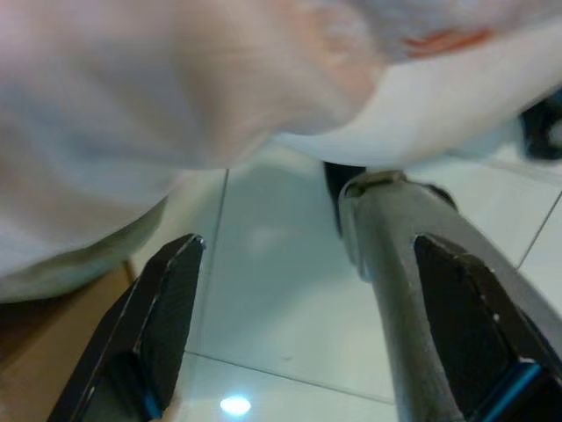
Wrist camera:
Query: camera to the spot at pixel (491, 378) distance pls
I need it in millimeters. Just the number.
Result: 71
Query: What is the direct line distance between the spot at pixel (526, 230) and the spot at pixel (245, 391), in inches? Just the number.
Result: 26.0
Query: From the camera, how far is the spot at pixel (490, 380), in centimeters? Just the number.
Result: 7.1
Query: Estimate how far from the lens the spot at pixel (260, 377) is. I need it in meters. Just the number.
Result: 0.803
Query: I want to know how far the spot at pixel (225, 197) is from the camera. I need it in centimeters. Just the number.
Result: 61.8
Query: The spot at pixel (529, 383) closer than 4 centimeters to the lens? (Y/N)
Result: N.
